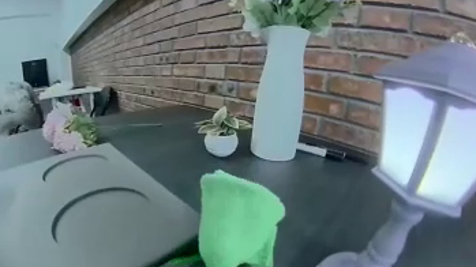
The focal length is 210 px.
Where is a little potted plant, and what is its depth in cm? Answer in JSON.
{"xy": [221, 130], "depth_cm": 35.2}
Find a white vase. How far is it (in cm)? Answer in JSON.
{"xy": [281, 83], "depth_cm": 33.3}
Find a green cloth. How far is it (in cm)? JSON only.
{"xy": [242, 214], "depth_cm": 10.7}
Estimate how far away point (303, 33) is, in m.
0.292
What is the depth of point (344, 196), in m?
0.273
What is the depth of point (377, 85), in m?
0.395
